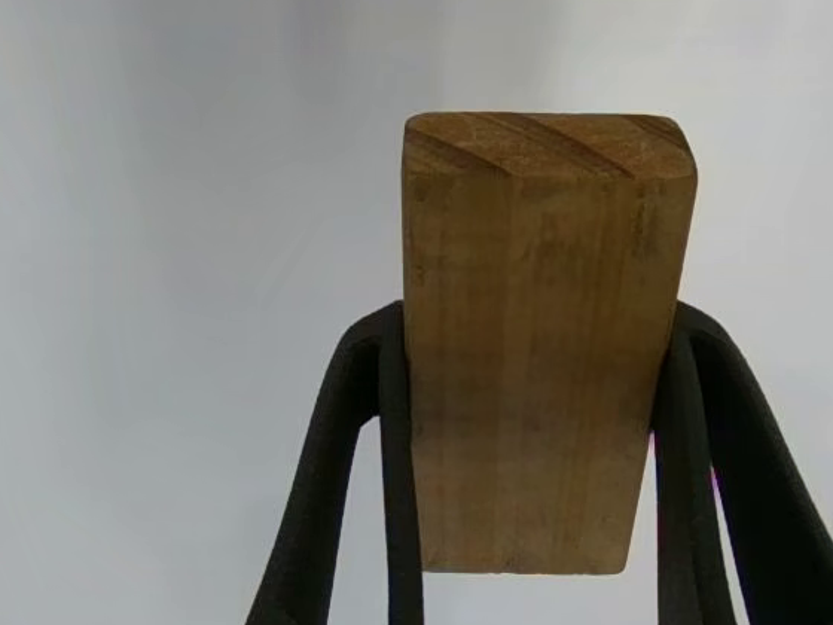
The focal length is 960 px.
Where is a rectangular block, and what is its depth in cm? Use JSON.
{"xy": [543, 194], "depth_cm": 11.2}
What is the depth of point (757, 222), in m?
0.286
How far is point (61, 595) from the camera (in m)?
0.340
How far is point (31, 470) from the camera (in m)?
0.316
